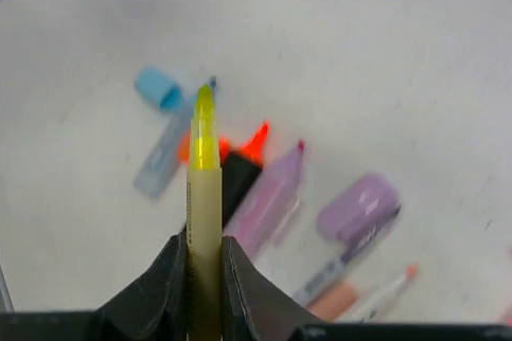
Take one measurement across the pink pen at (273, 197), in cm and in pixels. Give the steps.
Actual size ≈ 2.7 cm
Endpoints: (253, 184), (289, 207)
Apparent size = √((289 − 253)² + (207 − 184)²) = 43 px
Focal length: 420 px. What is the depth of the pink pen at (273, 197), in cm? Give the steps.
Distance from the camera = focal length × actual size ÷ apparent size = 420 × 2.7 ÷ 43 = 26.4 cm
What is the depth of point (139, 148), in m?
0.336
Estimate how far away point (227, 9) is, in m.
0.352
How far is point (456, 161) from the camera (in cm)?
23.3
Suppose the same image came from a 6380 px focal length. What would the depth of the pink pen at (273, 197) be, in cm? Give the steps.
Distance from the camera = focal length × actual size ÷ apparent size = 6380 × 2.7 ÷ 43 = 400.6 cm
